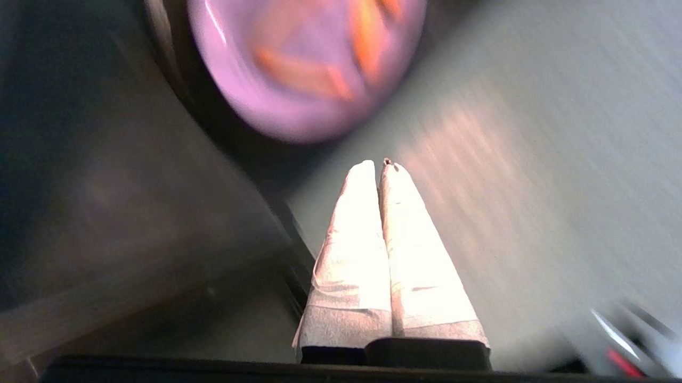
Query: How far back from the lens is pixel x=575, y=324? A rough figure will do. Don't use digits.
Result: twenty-seven centimetres
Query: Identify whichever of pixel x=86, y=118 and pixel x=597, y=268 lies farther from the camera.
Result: pixel x=86, y=118
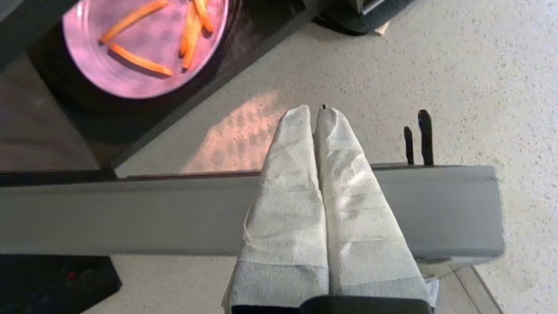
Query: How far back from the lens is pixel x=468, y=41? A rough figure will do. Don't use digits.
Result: thirty-eight centimetres
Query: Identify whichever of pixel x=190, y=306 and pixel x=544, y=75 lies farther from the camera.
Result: pixel x=190, y=306
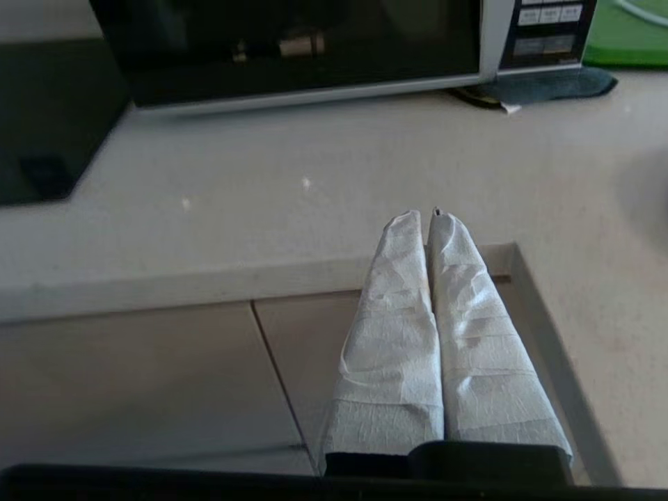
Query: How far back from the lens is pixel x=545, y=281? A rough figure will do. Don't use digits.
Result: thirty centimetres
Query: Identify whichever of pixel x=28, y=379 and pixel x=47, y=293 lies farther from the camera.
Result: pixel x=28, y=379
